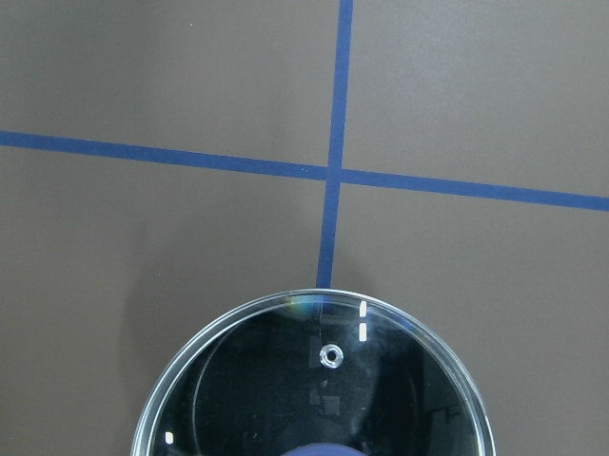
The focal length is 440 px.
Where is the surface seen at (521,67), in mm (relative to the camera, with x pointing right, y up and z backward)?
(158, 118, -320)

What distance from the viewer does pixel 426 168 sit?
31.2 cm

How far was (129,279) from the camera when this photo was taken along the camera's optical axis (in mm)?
297

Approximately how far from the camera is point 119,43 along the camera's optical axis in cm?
30.9

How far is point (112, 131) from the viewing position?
0.304 m

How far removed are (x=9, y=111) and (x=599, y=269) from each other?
0.427 metres

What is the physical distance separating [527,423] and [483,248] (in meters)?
0.123

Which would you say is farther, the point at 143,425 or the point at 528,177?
the point at 528,177

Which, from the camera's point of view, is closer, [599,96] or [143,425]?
[143,425]

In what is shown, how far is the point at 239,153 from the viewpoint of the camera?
307 mm

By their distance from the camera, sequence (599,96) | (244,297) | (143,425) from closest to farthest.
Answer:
(143,425) < (244,297) < (599,96)

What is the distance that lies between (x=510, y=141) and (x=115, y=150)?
10.92 inches

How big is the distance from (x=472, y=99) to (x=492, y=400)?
8.34 inches

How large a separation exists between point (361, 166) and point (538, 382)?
0.193 m

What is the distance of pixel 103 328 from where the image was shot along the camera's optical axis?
294mm

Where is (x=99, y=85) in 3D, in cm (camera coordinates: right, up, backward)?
(-14.2, 10.0, -30.6)

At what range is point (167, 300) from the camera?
29.7 cm

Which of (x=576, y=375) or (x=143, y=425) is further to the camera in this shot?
(x=576, y=375)

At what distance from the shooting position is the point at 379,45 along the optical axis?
31.6 centimetres

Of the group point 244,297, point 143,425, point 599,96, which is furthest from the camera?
point 599,96

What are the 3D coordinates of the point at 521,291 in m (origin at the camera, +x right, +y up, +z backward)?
(0.152, -0.043, -0.309)

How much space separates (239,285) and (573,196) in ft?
0.803

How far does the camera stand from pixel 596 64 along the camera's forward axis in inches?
12.70
